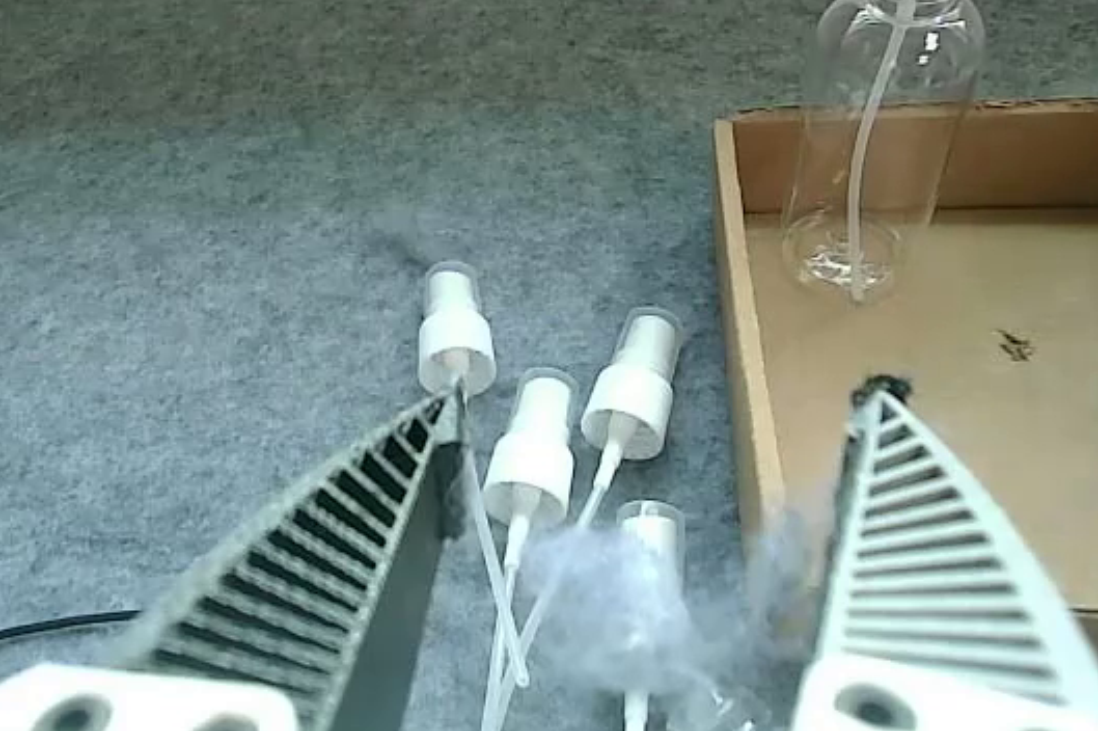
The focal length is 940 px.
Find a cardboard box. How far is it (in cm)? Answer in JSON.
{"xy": [1020, 314], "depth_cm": 27.6}
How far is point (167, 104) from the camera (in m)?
0.39
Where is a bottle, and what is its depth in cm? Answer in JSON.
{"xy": [899, 40], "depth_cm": 22.7}
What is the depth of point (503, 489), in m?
0.24
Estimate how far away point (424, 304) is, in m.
0.30
